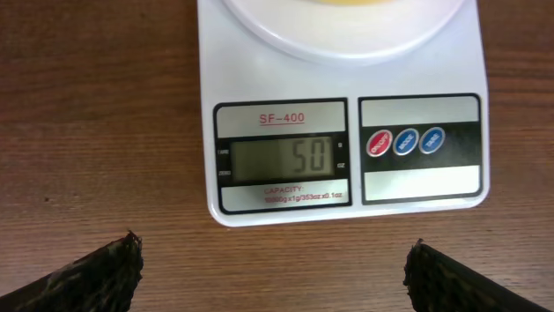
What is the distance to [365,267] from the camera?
6.37 inches

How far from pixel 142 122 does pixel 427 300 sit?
157mm

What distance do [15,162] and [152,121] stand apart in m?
0.076

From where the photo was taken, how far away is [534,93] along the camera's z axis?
7.02 inches

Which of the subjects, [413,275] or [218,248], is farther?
[218,248]

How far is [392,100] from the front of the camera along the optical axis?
5.86 inches

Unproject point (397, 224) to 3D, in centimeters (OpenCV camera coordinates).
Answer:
(7.0, 4.0, 16.5)

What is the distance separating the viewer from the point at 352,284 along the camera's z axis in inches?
6.33

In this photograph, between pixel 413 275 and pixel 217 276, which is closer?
pixel 413 275

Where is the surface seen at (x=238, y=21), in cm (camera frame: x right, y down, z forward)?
(-2.0, -6.8, 14.5)

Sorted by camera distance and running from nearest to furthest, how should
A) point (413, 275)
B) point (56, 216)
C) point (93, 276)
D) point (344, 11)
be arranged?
1. point (93, 276)
2. point (413, 275)
3. point (344, 11)
4. point (56, 216)

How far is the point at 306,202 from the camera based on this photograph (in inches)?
5.80

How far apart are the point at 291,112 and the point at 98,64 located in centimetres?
11.5

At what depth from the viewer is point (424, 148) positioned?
151 millimetres

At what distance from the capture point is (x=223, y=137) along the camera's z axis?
0.470ft

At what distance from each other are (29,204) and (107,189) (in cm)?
4.1

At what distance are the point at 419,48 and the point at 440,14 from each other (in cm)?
1.7

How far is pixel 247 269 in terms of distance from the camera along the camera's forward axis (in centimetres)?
15.8

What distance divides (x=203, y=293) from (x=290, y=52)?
5.29 inches

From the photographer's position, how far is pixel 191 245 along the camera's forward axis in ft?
0.515

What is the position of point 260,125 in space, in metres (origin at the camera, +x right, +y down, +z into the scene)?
(-0.008, -0.015, 0.144)

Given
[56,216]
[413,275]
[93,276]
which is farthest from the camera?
[56,216]
